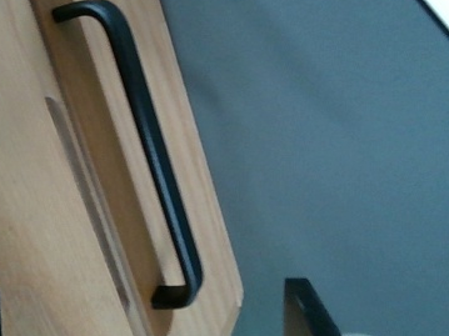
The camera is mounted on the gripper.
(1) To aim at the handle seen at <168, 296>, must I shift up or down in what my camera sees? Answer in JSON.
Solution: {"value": "down"}
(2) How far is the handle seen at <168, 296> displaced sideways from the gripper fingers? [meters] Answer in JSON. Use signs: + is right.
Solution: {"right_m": 0.010}
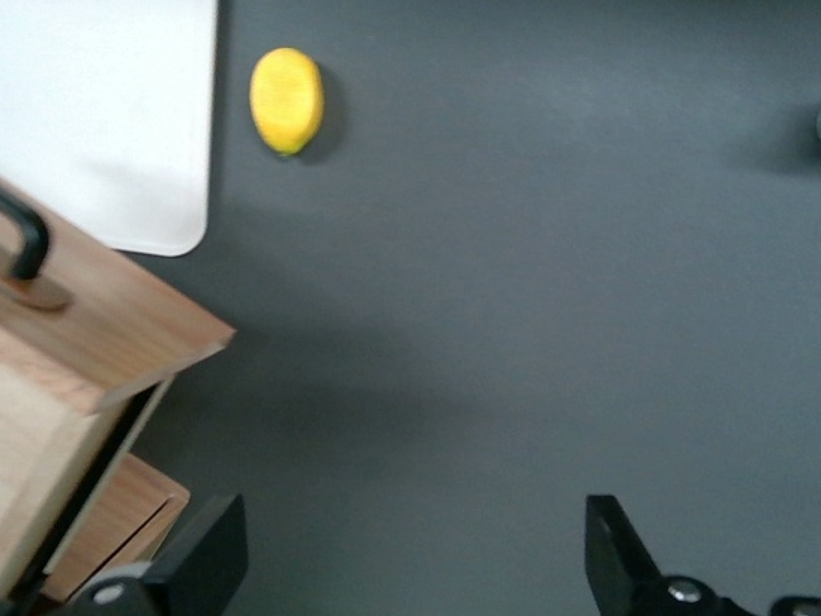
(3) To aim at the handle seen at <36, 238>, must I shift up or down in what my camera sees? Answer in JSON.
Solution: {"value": "up"}
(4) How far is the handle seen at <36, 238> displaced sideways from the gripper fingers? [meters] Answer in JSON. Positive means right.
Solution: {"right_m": -0.181}
